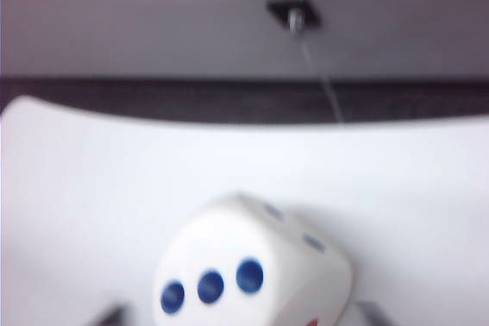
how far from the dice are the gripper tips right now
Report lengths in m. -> 0.096 m.
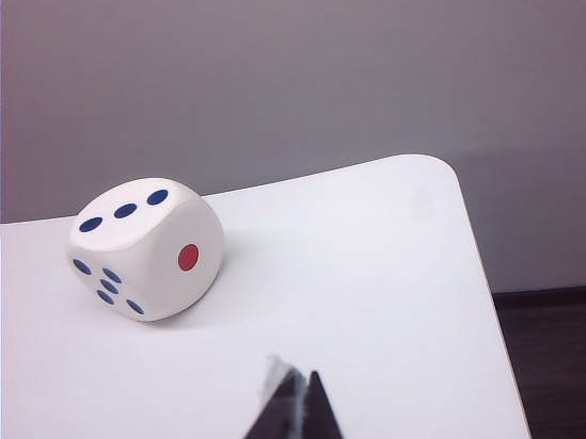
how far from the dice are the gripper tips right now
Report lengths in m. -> 0.266 m.
